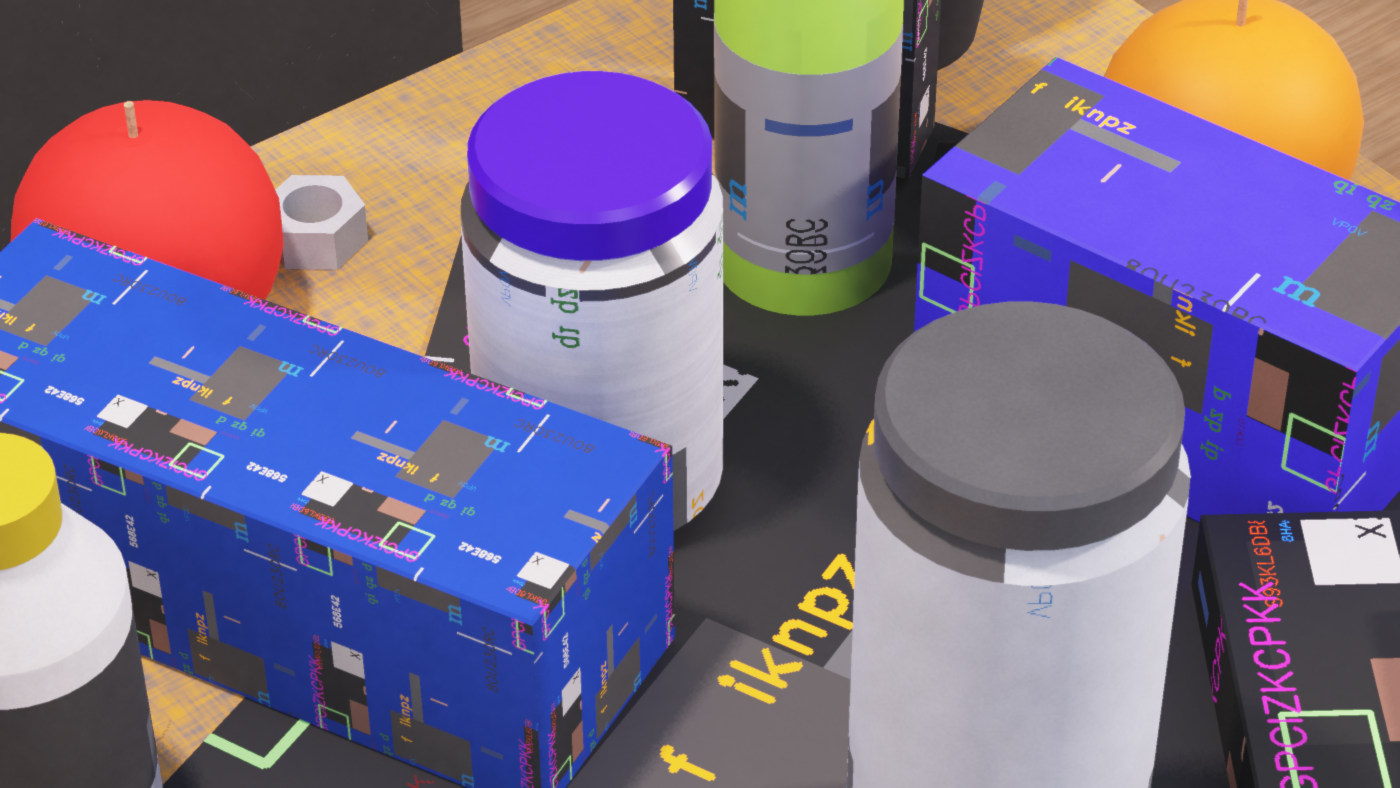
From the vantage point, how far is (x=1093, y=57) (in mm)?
1019

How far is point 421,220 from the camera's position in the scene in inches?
37.90

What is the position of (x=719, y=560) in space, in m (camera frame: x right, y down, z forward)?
(0.005, 0.043, 0.860)

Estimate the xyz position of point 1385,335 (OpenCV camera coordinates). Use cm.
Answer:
(16.6, -1.4, 81.3)

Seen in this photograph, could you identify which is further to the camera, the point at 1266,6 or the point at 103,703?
the point at 1266,6

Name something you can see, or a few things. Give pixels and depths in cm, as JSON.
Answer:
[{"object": "jar", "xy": [602, 262], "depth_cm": 79.7}, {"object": "box", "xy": [1190, 278], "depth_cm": 82.9}]

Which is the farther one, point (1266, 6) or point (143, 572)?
point (1266, 6)

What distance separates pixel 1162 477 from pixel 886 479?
0.055 m

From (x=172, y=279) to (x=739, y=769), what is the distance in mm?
187

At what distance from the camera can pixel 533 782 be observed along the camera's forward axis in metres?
0.788

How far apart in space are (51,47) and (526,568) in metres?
0.620

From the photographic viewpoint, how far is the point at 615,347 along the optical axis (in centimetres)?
80.9

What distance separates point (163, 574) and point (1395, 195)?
380 mm

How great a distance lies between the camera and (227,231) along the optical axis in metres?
0.881

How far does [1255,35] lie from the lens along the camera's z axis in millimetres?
911

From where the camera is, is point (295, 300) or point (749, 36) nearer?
point (749, 36)

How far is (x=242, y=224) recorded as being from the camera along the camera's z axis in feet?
2.902

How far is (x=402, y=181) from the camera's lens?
97.6cm
